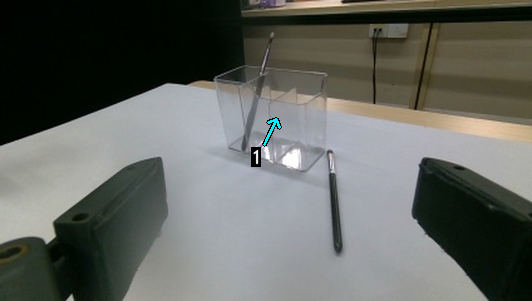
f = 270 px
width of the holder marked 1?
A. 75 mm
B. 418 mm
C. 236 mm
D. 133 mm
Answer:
D.
